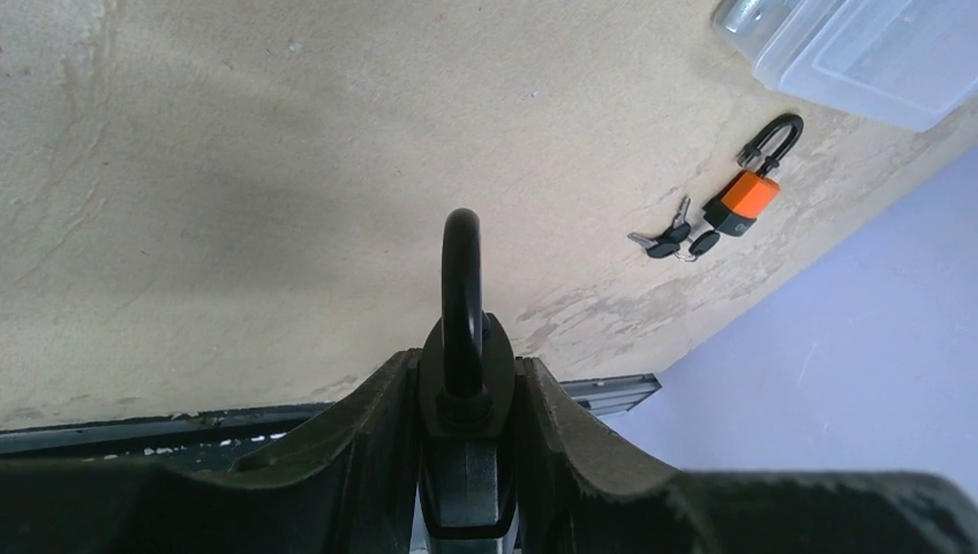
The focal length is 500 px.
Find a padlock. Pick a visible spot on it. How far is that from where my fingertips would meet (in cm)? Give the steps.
Where the fingertips would meet: pixel (470, 362), depth ≈ 14.8 cm
Padlock: pixel (731, 212), depth ≈ 33.5 cm
Ahead = object depth - fingertip depth = 33.5 - 14.8 = 18.7 cm
Right of the fingertips ≈ 16.8 cm
Down from the fingertips ≈ -7.1 cm
Total distance = √(ahead² + right² + down²) = √(18.7² + 16.8² + (-7.1)²) = 26.1 cm
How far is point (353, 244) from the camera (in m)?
0.220
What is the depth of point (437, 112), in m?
0.183
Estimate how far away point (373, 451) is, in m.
0.077
